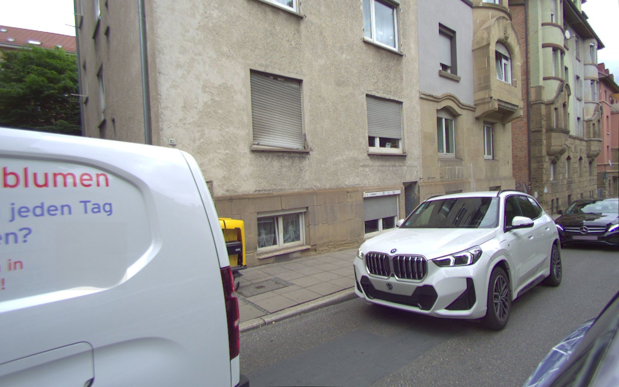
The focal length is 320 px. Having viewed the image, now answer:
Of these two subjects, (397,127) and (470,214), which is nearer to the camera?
(470,214)

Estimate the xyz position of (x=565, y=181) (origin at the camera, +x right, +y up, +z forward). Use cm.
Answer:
(1842, 56, 2266)

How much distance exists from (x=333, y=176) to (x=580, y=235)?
283 inches

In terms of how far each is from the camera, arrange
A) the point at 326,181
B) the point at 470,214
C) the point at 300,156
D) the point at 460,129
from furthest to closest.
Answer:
the point at 460,129, the point at 326,181, the point at 300,156, the point at 470,214

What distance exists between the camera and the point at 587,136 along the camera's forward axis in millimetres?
27126

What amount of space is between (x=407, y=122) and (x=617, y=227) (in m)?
6.28

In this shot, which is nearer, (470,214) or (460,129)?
(470,214)

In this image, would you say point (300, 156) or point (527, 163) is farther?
point (527, 163)

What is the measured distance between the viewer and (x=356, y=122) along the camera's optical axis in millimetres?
8983

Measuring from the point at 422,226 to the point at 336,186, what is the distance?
148 inches

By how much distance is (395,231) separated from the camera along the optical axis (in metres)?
4.88

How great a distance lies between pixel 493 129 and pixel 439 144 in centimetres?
566

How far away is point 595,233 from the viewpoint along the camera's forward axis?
879cm

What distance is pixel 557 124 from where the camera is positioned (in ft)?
65.7

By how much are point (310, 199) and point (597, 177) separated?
34878 millimetres

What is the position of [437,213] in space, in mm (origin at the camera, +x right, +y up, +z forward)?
(2479, -423, 6033)

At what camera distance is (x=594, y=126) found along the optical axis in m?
27.8

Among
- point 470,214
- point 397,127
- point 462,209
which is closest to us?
point 462,209

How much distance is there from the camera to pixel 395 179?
10.1 m

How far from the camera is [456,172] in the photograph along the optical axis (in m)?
12.7

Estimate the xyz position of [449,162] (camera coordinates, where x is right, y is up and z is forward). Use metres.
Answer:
(5.60, 1.03, 12.41)

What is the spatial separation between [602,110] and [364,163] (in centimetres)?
3177

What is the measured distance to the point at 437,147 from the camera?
11.8 metres
